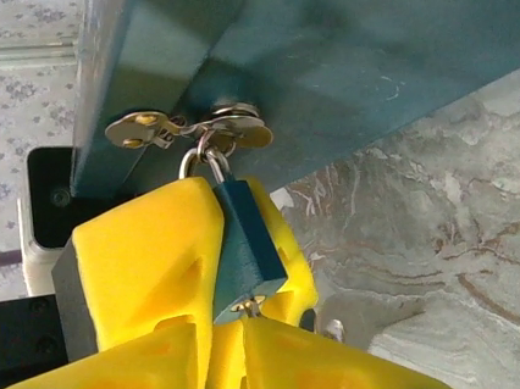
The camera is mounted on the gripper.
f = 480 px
The move that takes the tool tip to the small blue padlock at 247,237, in its own frame, is 0.5 cm right, 1.6 cm up and 1.3 cm forward.
The move that takes the tool tip to the key at 248,306, in its own frame, is 0.6 cm right, 0.1 cm up and 1.0 cm forward.
The move that takes the tool tip to the metal hasp at 191,129, in its own frame, is 0.7 cm left, 3.3 cm up and 3.2 cm forward.
